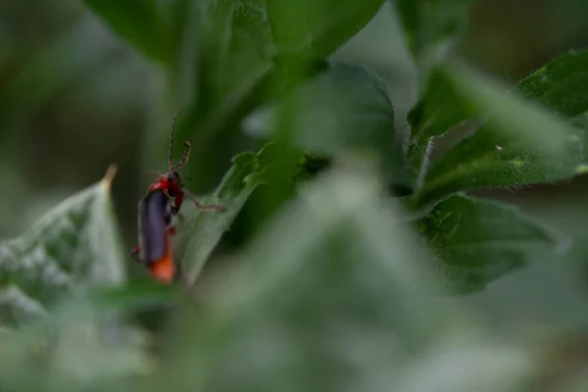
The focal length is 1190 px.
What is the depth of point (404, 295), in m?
0.099
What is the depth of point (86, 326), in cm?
11.2
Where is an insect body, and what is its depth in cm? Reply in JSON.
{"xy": [161, 219], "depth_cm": 14.2}
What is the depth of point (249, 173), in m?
0.128
